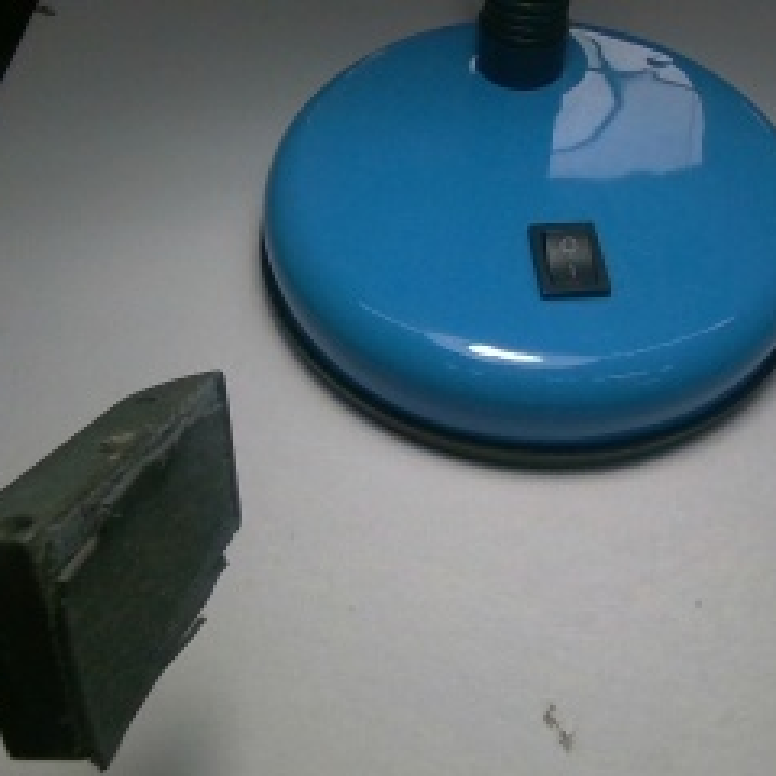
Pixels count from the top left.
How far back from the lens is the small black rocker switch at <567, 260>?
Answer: 151mm
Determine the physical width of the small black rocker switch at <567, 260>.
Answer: 14mm
